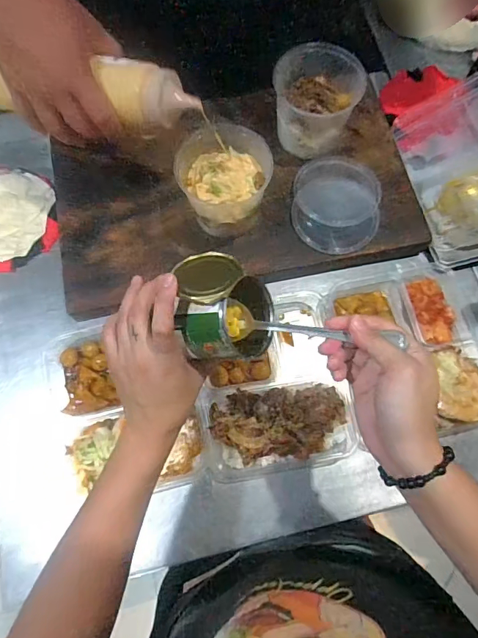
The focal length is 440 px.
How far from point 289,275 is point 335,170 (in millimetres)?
164

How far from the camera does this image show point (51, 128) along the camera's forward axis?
483 millimetres

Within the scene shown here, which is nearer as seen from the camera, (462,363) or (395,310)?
(462,363)

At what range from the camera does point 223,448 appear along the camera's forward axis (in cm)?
53.8

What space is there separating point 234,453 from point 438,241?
0.411 metres

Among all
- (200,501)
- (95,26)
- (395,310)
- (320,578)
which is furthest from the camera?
(395,310)

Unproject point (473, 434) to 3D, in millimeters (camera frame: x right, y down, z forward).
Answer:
(315, 155, 594)

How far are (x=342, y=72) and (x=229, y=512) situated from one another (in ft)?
1.925

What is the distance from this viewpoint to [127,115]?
0.465 meters

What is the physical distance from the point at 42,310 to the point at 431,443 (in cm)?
52.7

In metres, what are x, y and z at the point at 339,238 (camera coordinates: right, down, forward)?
(0.139, -0.111, 0.605)

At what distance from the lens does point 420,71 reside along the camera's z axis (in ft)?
2.327

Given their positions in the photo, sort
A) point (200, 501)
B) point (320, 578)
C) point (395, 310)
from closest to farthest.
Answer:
point (320, 578), point (200, 501), point (395, 310)

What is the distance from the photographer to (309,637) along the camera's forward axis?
0.968 ft

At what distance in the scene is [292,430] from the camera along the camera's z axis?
20.88 inches

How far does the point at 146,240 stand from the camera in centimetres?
61.0

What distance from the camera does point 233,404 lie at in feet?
1.787

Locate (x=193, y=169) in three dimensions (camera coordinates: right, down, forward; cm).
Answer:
(-6.0, -19.4, 56.3)

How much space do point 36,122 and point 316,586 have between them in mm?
538

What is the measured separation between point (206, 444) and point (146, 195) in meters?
0.350

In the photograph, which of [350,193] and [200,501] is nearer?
[200,501]

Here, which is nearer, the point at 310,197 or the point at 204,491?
the point at 204,491

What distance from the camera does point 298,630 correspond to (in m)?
0.304
